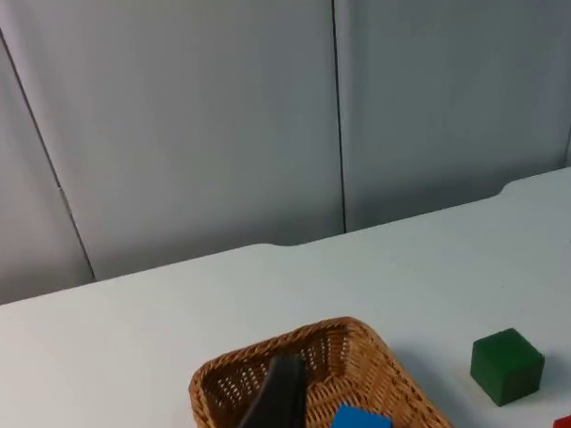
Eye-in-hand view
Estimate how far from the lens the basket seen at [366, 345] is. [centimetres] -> ~59.1 centimetres
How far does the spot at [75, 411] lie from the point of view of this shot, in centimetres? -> ~62.8 centimetres
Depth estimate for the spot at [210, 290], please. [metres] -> ~0.783 metres
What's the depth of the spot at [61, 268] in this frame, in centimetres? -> ~85.2 centimetres
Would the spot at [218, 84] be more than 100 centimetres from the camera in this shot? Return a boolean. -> False
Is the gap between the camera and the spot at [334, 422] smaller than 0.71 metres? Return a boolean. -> True
